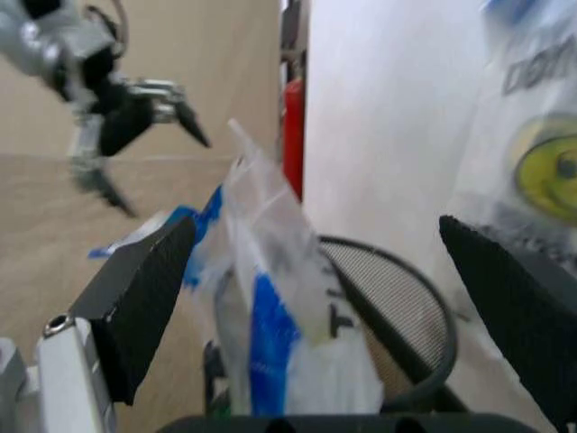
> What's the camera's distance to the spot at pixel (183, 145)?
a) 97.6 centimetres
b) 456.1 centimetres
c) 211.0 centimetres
c
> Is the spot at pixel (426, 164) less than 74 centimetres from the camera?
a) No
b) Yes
b
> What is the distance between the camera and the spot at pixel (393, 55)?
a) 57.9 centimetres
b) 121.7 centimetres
a
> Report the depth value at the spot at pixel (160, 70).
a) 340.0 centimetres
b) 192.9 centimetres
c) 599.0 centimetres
b
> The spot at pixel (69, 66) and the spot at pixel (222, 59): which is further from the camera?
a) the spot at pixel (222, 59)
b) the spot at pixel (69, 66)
a
